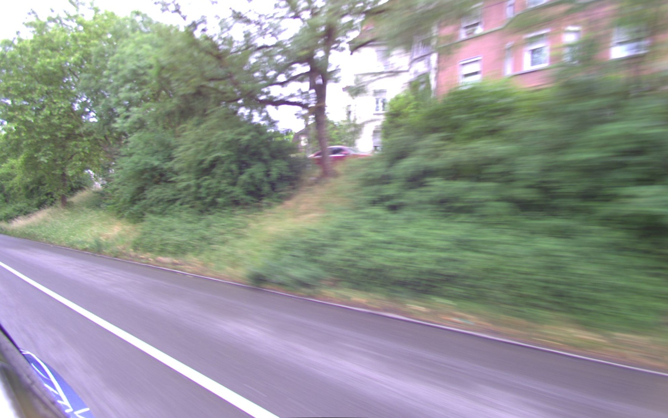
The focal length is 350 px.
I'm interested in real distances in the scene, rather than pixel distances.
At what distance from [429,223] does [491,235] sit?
3.35 feet

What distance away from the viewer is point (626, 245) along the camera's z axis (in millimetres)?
4732

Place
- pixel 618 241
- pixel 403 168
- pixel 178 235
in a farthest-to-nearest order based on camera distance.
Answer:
pixel 178 235, pixel 403 168, pixel 618 241

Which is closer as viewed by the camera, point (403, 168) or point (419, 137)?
point (403, 168)

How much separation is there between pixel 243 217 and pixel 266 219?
96 centimetres

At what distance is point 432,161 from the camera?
7.22 metres

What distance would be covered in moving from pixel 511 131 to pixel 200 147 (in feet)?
32.0

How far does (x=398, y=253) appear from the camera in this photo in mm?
6063

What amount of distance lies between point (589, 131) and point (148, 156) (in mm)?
15649

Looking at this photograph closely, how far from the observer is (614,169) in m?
4.97

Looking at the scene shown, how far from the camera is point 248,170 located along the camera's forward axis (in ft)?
41.8

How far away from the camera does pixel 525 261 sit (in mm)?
5056

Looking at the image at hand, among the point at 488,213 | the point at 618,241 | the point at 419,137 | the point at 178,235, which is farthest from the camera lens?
the point at 178,235

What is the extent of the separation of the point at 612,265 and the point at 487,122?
3728 millimetres

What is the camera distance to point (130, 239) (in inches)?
546

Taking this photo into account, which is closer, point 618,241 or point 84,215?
point 618,241

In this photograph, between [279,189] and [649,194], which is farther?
[279,189]

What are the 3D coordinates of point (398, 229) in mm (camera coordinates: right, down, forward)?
(1269, 380, 6277)

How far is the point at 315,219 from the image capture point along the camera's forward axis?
1046cm

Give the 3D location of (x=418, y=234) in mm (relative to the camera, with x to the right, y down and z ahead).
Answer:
(1635, 478, 6318)

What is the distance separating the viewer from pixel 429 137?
8326 mm

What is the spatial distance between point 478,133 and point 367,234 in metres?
3.25

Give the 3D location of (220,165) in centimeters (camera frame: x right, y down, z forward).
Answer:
(-376, -143, 1206)
